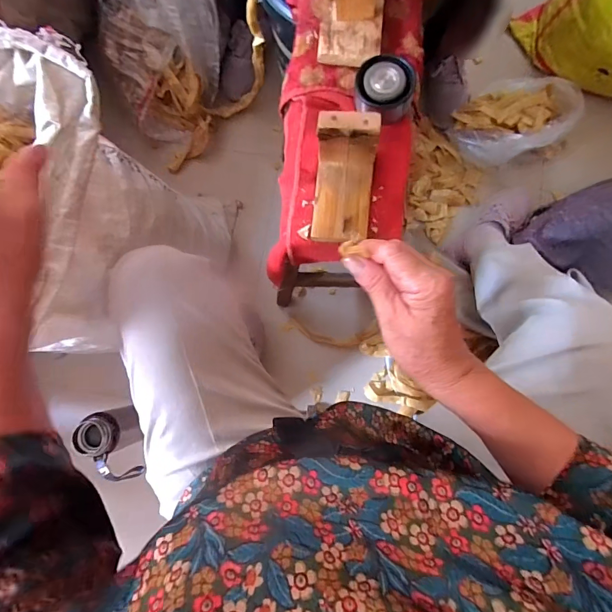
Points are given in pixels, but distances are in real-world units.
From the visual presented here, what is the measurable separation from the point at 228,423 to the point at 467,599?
293 mm

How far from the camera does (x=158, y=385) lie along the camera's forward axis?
412mm

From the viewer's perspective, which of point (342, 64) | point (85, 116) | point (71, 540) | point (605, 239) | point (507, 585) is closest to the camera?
point (507, 585)

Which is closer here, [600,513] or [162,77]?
[600,513]

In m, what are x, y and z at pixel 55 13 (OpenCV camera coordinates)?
(-0.553, -0.646, 0.855)

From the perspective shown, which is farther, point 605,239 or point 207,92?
point 207,92

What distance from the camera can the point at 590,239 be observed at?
2.300 feet

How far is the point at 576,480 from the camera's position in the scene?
28.0 centimetres

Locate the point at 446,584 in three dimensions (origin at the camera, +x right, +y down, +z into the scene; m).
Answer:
(0.075, 0.149, 0.206)

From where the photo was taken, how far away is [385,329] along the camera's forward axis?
29.8 centimetres

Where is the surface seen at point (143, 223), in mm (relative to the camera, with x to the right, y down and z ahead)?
(-228, -115, 543)

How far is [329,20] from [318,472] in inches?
19.32

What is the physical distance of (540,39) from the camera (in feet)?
2.919

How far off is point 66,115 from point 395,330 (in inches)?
15.49

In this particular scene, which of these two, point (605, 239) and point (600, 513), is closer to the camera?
point (600, 513)

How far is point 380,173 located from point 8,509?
436 mm

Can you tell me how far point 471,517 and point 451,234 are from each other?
721 mm

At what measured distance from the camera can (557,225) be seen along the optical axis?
73.5 cm

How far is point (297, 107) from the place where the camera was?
1.493ft

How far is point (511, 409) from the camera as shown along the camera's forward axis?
0.964 ft

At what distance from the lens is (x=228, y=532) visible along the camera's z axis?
0.732ft

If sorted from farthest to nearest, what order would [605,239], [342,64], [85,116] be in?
1. [605,239]
2. [342,64]
3. [85,116]

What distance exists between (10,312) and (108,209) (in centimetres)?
26.2
